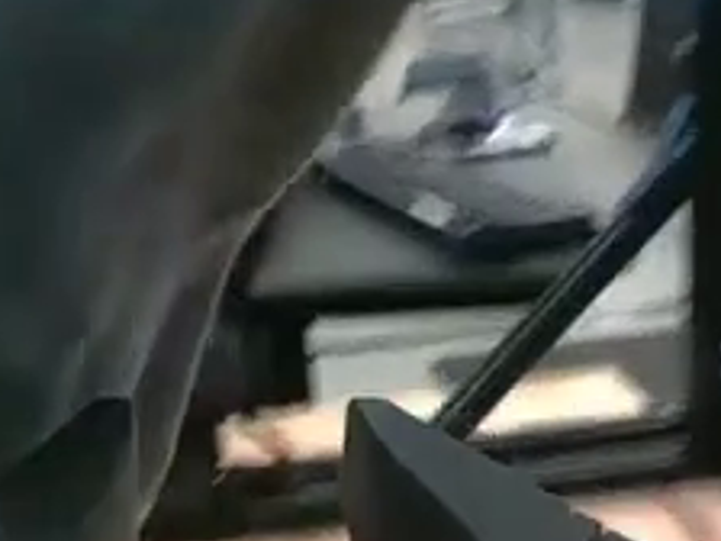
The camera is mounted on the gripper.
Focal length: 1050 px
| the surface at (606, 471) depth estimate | 77 cm |
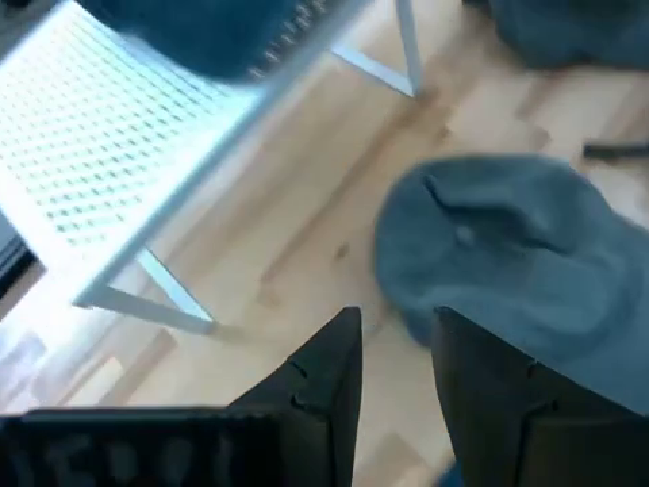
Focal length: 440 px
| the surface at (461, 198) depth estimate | 35 cm |
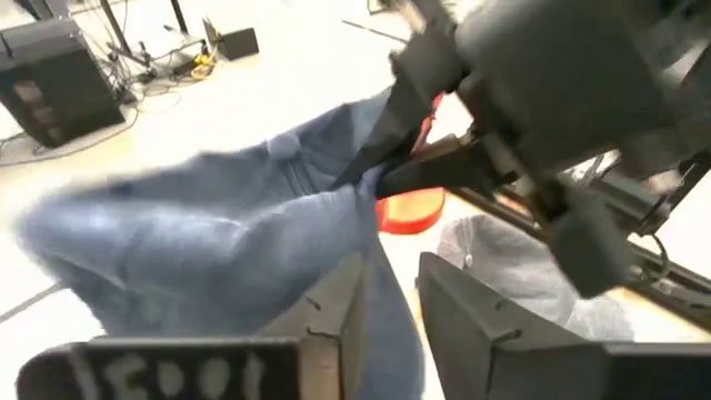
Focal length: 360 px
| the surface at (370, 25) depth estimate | 355 cm |
